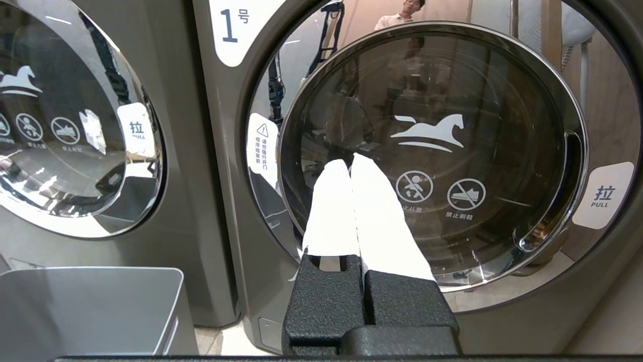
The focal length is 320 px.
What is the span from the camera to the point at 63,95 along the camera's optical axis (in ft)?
1.886

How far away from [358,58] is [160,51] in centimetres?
30.6

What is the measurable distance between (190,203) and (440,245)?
1.556ft

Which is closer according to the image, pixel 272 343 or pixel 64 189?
pixel 64 189

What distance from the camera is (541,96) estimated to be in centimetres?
39.4

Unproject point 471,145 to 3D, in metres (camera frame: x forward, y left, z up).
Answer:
(0.437, -0.200, 0.048)

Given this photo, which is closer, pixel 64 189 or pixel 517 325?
pixel 517 325

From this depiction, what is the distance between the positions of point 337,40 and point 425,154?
192mm

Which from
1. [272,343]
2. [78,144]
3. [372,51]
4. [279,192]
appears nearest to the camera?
[372,51]

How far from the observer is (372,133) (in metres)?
0.459

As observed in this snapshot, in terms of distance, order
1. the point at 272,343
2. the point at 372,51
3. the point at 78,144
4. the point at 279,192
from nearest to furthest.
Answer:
the point at 372,51 < the point at 279,192 < the point at 78,144 < the point at 272,343

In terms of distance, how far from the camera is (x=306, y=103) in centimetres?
45.5

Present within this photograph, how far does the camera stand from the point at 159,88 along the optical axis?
526 millimetres

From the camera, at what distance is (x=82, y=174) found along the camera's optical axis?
65.8 cm

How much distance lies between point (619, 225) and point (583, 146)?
14.1 cm

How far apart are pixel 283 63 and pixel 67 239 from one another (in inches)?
28.09

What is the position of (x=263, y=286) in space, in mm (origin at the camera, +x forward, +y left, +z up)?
(692, 125, -222)

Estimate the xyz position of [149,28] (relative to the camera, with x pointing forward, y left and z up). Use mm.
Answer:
(475, 253, 223)

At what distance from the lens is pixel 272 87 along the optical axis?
1.494 feet

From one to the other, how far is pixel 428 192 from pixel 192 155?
1.370ft

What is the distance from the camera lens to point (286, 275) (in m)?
0.647

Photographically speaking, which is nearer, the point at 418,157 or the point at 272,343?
the point at 418,157

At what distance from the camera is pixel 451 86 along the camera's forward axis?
1.338ft
